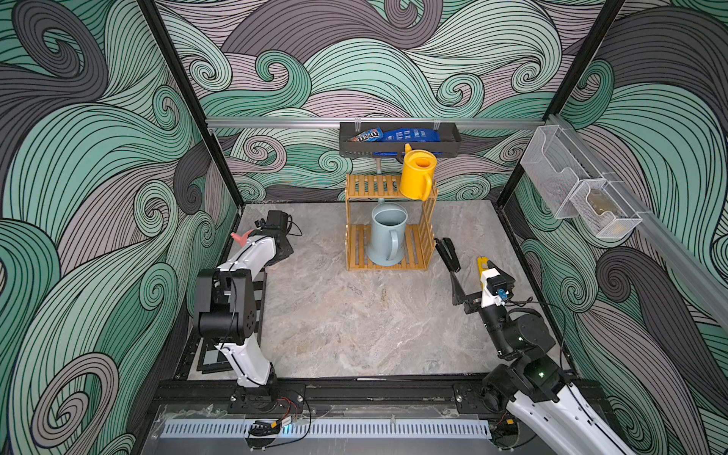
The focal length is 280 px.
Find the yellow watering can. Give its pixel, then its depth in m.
(415, 183), 0.792 m
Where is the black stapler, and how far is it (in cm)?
(446, 249), 105.4 cm
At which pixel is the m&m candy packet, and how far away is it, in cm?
(375, 135), 93.1 cm
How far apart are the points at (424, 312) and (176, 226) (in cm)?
83.1
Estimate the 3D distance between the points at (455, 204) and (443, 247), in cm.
27.2
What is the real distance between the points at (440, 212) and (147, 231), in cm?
103.6
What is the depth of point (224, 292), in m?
0.53
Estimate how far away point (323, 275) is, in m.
1.00
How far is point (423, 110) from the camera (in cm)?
95.7
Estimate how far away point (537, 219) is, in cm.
104.3
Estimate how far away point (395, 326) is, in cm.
88.1
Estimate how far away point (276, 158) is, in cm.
111.4
